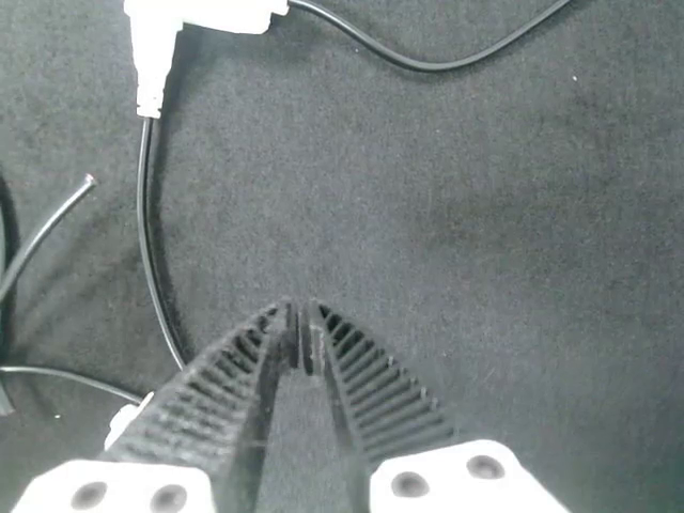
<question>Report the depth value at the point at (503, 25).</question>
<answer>Approx. 187 millimeters</answer>
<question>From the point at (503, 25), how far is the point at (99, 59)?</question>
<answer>Approx. 157 millimeters</answer>
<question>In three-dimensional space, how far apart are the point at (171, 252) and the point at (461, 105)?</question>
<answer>Approx. 127 millimeters</answer>
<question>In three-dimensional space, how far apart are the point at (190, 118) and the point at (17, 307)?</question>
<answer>Approx. 102 millimeters</answer>
